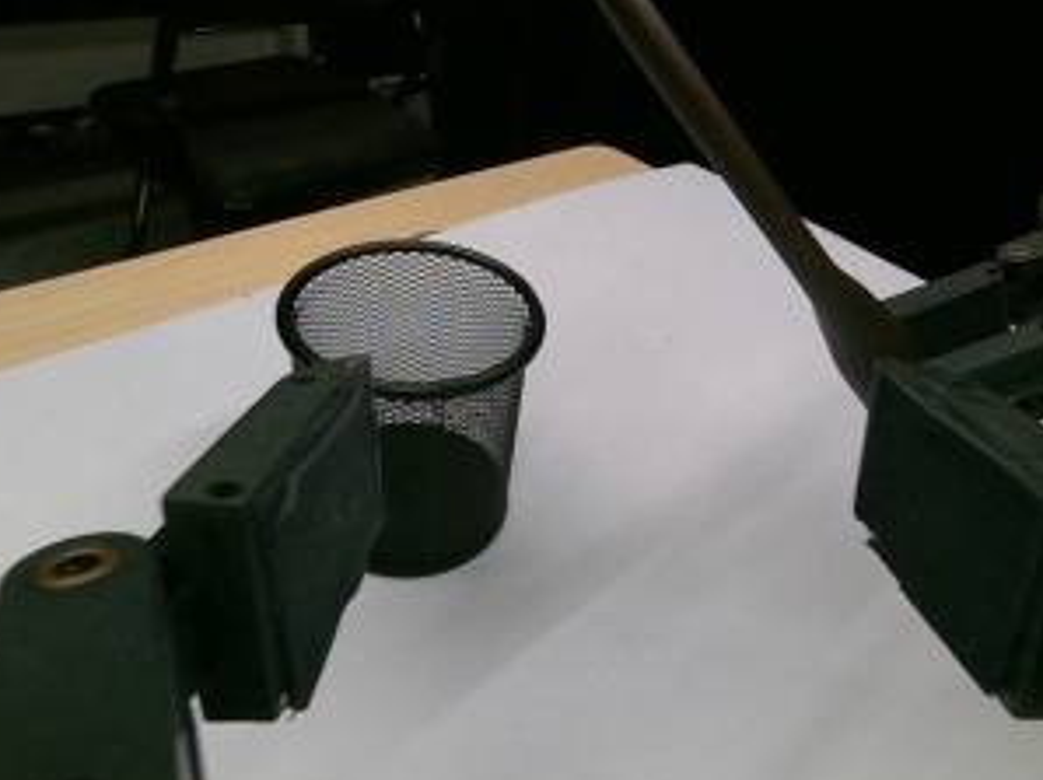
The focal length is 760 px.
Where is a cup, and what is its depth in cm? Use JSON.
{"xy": [418, 306], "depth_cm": 30.4}
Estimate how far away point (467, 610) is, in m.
0.29
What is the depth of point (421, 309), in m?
0.30
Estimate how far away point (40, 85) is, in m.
1.38
